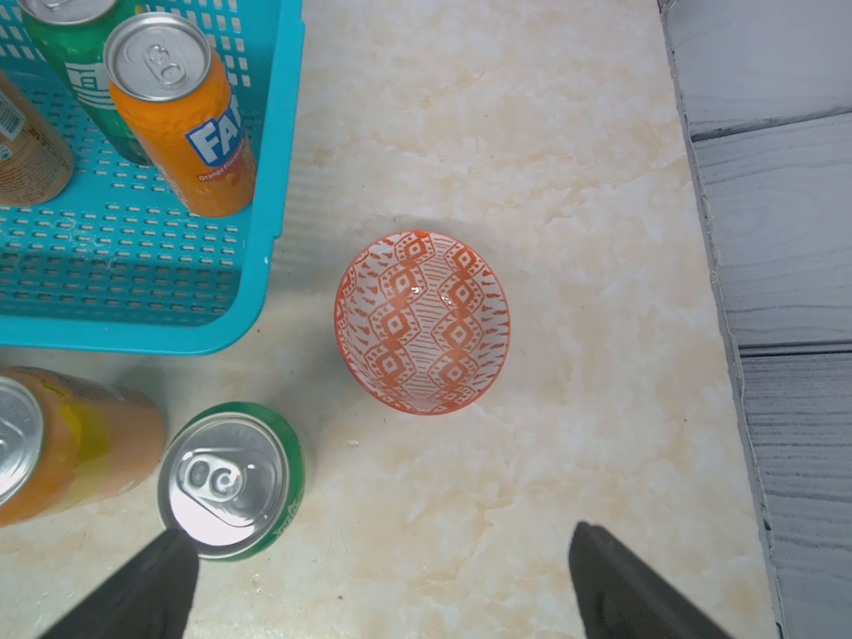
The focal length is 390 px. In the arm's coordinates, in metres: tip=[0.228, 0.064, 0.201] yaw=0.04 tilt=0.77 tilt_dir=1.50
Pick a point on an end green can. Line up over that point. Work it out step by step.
End green can: at (234, 471)
Going straight down, the gripper lands at: (359, 471)
Offset right in the image ≈ -0.058 m
Offset up in the image ≈ 0.007 m
Image right, in the arm's axes = (cos(yaw), sin(yaw)) = (cos(0.04), sin(0.04)) = (0.999, 0.040)
Image up, in the arm's axes = (-sin(yaw), cos(yaw)) = (-0.040, 0.999)
Move = offset right · image right + offset up · image up = -0.058 · (0.999, 0.040) + 0.007 · (-0.040, 0.999) = (-0.058, 0.005) m
Goal = tip + move = (0.228, 0.064) + (-0.058, 0.005) = (0.170, 0.069) m
Distance to move = √((-0.058)² + 0.005²) = 0.058 m
Lined up before the move (within 0.02 m)? 0.058 ≥ 0.02, so no
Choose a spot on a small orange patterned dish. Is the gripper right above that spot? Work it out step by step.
Small orange patterned dish: at (422, 314)
Going straight down, the gripper lands at: (359, 471)
Offset right in the image ≈ 0.044 m
Offset up in the image ≈ 0.105 m
Image right, in the arm's axes = (cos(yaw), sin(yaw)) = (cos(0.04), sin(0.04)) = (0.999, 0.040)
Image up, in the arm's axes = (-sin(yaw), cos(yaw)) = (-0.040, 0.999)
Move = offset right · image right + offset up · image up = 0.044 · (0.999, 0.040) + 0.105 · (-0.040, 0.999) = (0.040, 0.107) m
Goal = tip + move = (0.228, 0.064) + (0.040, 0.107) = (0.268, 0.171) m
Distance to move = √(0.040² + 0.107²) = 0.114 m
Lined up (within 0.02 m)? 0.114 ≥ 0.02, so no
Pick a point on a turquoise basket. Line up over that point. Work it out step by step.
Turquoise basket: at (97, 270)
Going straight down, the gripper lands at: (359, 471)
Offset right in the image ≈ -0.198 m
Offset up in the image ≈ 0.130 m
Image right, in the arm's axes = (cos(yaw), sin(yaw)) = (cos(0.04), sin(0.04)) = (0.999, 0.040)
Image up, in the arm's axes = (-sin(yaw), cos(yaw)) = (-0.040, 0.999)
Move = offset right · image right + offset up · image up = -0.198 · (0.999, 0.040) + 0.130 · (-0.040, 0.999) = (-0.203, 0.122) m
Goal = tip + move = (0.228, 0.064) + (-0.203, 0.122) = (0.025, 0.186) m
Distance to move = √((-0.203)² + 0.122²) = 0.237 m
Lined up before the move (within 0.02 m)? 0.237 ≥ 0.02, so no
